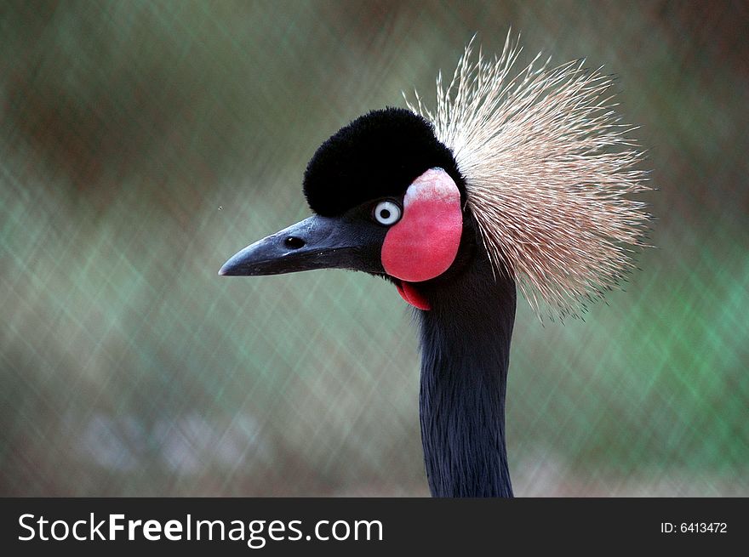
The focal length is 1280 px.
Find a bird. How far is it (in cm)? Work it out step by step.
Position in the image: (474, 230)
Edge pixels: (430, 489), (535, 57)
Span in the image = sqrt((535 - 430)^2 + (489 - 57)^2) = 445 px
Physical span: about 23.0 cm
Distance from the camera = focal length * physical span / span in the image = 1280 * 23.0 / 445 = 66.2 cm
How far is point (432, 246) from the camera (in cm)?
63.9
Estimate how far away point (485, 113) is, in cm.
69.4
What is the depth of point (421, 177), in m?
0.638
